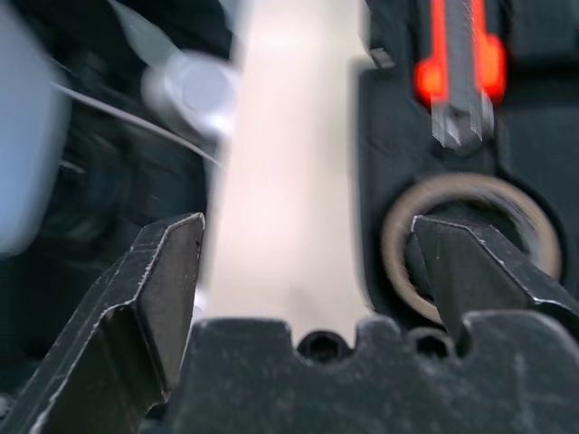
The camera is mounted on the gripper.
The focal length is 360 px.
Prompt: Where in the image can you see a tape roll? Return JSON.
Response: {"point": [451, 193]}

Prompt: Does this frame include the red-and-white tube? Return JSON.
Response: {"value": false}

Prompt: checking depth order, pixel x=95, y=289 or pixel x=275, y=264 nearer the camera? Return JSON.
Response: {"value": "pixel x=95, y=289"}

